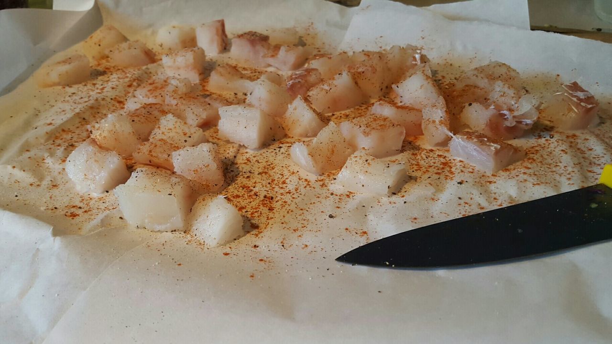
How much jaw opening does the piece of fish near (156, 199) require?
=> The piece of fish near (156, 199): about 3.6 centimeters.
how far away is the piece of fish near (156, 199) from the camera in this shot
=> 36.9 centimeters or so.
